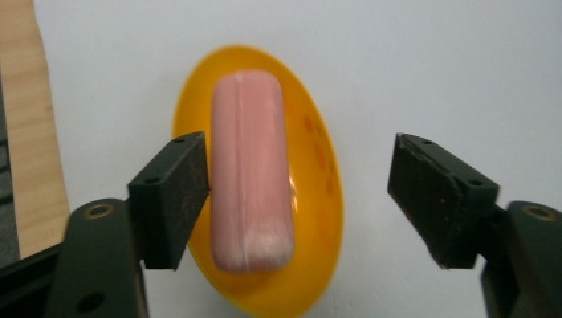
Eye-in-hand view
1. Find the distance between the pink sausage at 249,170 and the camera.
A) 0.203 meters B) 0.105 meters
B
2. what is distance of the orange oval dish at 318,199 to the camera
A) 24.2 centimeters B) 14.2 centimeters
B
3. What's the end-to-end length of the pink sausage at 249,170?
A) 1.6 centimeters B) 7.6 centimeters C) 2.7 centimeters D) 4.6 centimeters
B
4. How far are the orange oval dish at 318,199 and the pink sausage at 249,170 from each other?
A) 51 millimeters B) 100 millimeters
A
